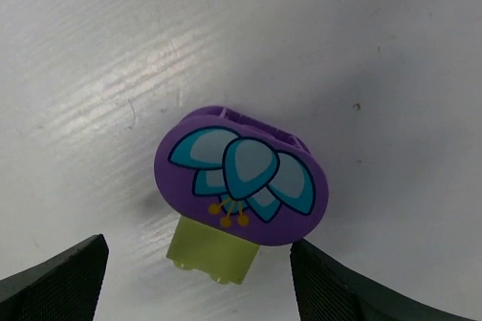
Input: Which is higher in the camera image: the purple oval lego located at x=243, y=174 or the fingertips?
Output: The purple oval lego located at x=243, y=174 is higher in the camera image.
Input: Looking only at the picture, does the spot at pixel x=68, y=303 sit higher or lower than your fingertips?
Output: In the picture, the spot at pixel x=68, y=303 appears lower than the fingertips.
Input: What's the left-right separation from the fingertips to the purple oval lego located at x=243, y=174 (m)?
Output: It's 0.017 meters to the right.
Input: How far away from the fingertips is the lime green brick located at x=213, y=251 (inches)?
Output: About 0.3 inches straight-line.
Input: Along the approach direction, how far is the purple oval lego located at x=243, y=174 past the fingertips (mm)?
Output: I'd say 9 millimeters.
